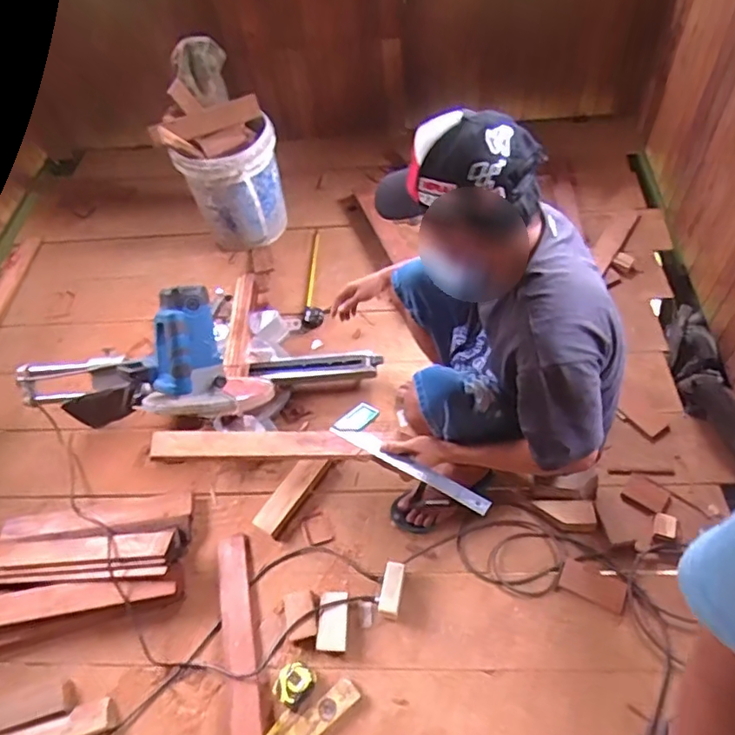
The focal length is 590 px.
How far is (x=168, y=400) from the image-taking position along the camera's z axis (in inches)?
44.33

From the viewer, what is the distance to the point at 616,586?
4.080 ft

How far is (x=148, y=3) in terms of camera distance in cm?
160.1

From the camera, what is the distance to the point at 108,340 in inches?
68.05

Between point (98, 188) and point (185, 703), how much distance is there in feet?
5.046

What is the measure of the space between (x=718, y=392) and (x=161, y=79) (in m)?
1.819

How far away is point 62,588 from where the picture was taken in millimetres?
1264

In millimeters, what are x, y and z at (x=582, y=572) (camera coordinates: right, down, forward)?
(465, 442, 1269)

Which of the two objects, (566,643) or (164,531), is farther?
(164,531)

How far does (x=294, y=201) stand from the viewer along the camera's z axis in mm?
1875

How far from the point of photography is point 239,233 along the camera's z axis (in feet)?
5.794

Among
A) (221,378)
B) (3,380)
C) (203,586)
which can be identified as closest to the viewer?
(221,378)

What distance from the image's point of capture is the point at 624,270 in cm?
171.2

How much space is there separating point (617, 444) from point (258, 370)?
0.919m

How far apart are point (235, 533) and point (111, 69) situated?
57.62 inches

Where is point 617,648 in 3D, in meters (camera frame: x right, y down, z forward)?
(0.501, 0.564, 1.177)

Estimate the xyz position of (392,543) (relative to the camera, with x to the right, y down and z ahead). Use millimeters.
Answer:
(57, 403, 1345)

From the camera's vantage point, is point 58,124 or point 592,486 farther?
point 58,124

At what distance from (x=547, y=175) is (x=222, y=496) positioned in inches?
54.95

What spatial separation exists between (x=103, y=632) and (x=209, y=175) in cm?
113.3

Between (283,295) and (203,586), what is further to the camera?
(283,295)

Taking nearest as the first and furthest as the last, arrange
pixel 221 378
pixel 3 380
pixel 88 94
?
pixel 221 378, pixel 3 380, pixel 88 94

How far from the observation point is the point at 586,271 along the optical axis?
0.978m
